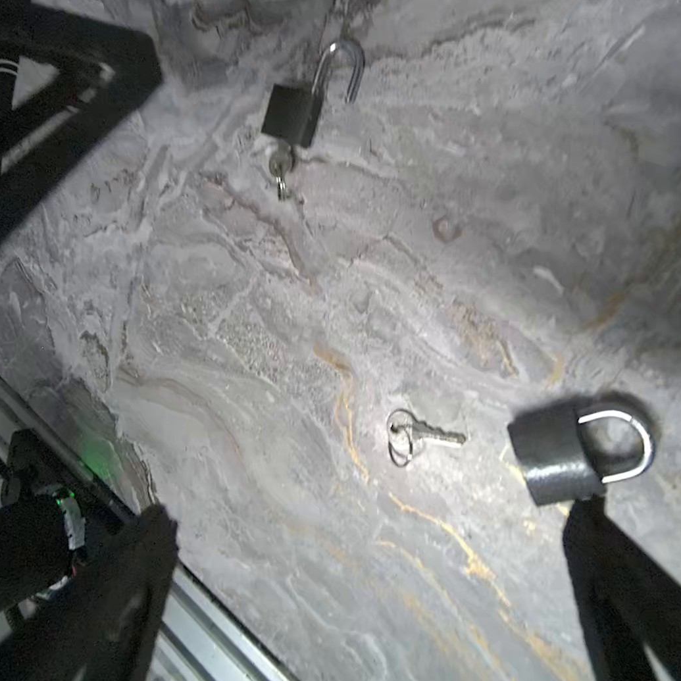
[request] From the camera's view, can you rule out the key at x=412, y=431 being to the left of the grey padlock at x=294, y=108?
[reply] yes
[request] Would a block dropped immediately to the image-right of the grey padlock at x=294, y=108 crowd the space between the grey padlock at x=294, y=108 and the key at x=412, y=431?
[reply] yes
